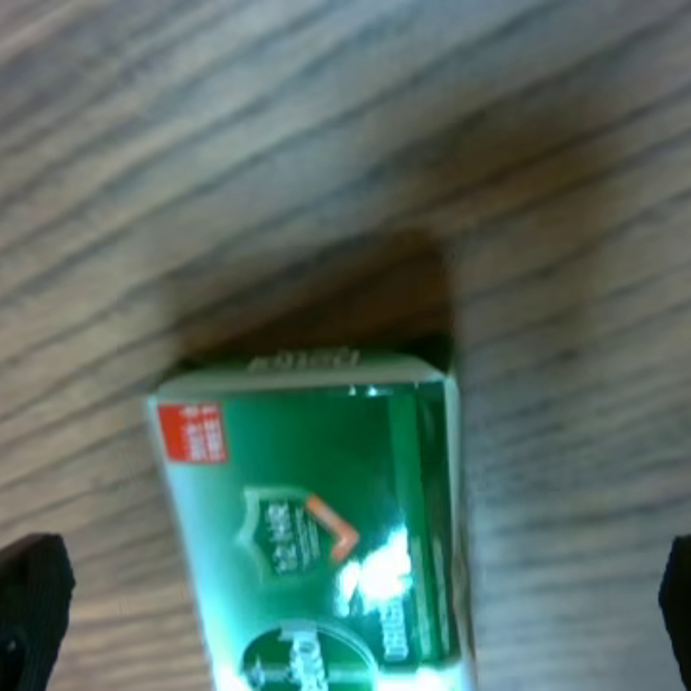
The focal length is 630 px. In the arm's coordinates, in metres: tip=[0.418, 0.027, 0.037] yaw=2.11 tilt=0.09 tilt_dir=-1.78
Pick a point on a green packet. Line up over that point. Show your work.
Green packet: pixel (309, 434)
Where the gripper would land: (362, 512)
Error right in the image ~ -0.009 m
Error up in the image ~ 0.014 m
Image right, in the arm's axes = (cos(yaw), sin(yaw)) = (cos(2.11), sin(2.11)) = (-0.513, 0.858)
Image up, in the arm's axes = (-sin(yaw), cos(yaw)) = (-0.858, -0.513)
Move = error right * image right + error up * image up = -0.009 * (-0.513, 0.858) + 0.014 * (-0.858, -0.513) = (-0.007, -0.015) m
New position = tip + move = (0.418, 0.027) + (-0.007, -0.015) = (0.411, 0.012) m
Distance to move = sqrt((-0.007)**2 + (-0.015)**2) = 0.017 m
Lined up to begin with (within 0.02 m)? 0.017 < 0.02, so yes
